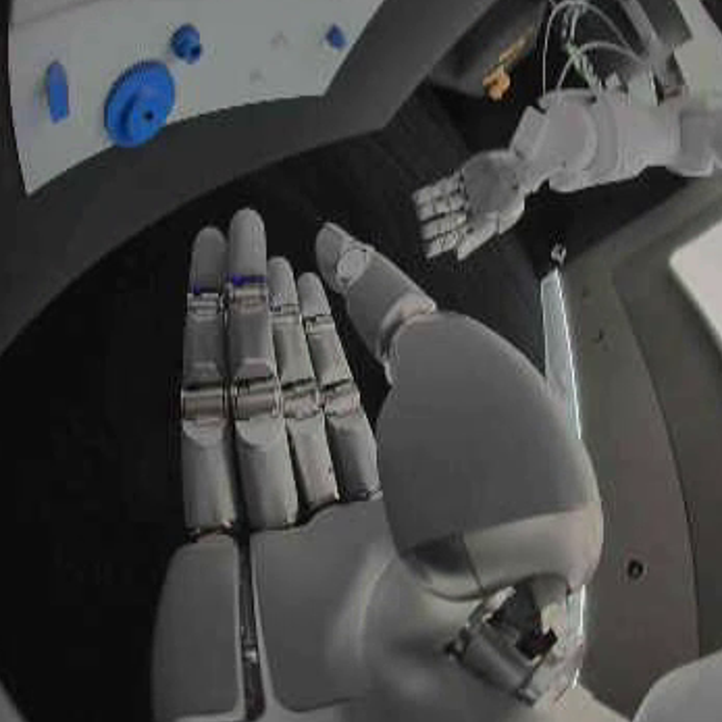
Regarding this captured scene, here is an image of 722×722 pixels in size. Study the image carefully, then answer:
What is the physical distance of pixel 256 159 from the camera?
0.381 m

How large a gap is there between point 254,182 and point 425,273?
29.15 inches

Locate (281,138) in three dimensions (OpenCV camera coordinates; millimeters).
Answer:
(-133, -282, 388)

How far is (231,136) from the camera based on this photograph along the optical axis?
0.288 metres

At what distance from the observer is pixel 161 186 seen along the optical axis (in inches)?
9.88

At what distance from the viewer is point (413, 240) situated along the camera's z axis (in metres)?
1.143

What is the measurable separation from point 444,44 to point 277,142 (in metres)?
0.463

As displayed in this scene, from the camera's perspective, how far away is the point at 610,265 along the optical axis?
1832 mm

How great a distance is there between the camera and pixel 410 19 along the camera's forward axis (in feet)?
1.042

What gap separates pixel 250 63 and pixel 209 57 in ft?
0.180

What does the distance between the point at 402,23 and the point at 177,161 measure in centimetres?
37.7

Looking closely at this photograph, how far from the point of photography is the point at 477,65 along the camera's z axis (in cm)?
101.2

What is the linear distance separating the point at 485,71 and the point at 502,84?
0.521m

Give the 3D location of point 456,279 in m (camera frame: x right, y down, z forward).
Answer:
(0.477, -0.324, 1.328)

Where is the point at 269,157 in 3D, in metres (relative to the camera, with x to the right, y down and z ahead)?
(-0.157, -0.264, 0.404)

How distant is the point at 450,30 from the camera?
42.1 centimetres

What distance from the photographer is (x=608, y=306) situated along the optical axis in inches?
67.71
